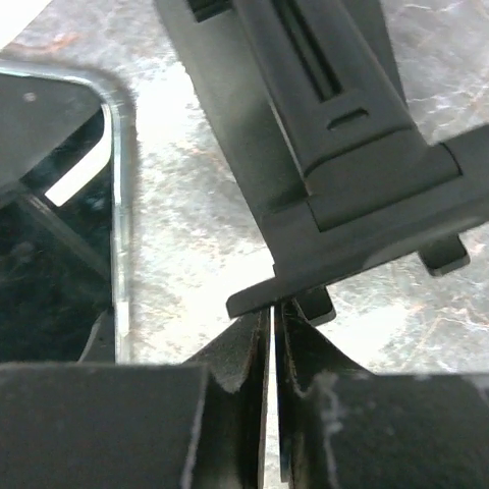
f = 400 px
### Is the gap between the fingertips and the black stand at (352, 132) smaller than 0.03m?
no

### How far ahead, along the approach direction, is the phone at (37, 255) from the gripper fingers (m)? Number only.
0.018

### In which direction and by how much should the end effector translate sideways to align with the phone at (37, 255) (m)? Number only. Positive means right.
-0.095

